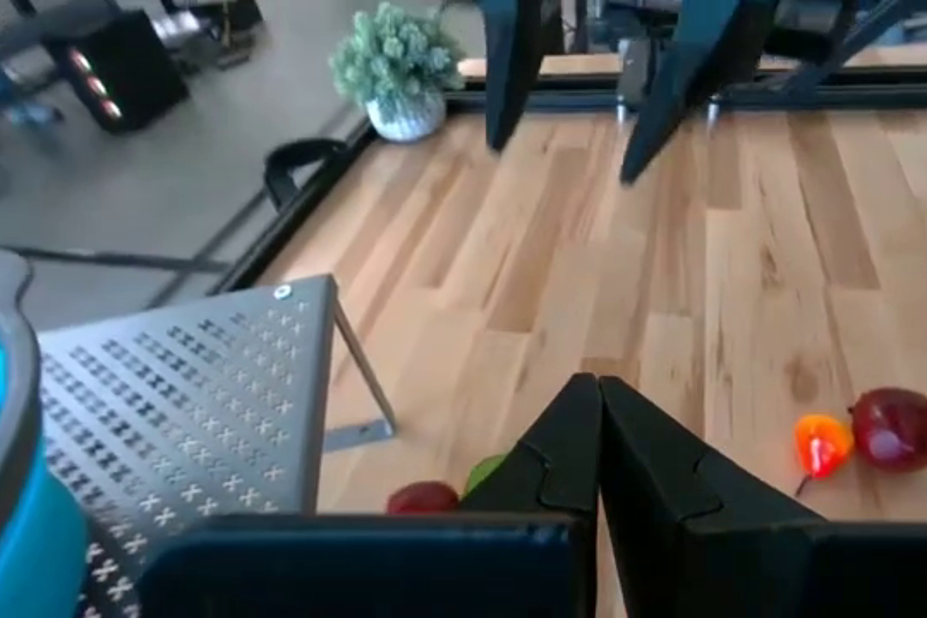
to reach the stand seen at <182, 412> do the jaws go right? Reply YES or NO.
NO
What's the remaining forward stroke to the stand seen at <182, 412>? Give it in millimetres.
110 millimetres
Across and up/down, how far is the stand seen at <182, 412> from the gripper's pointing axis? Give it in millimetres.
left: 165 millimetres, then down: 65 millimetres
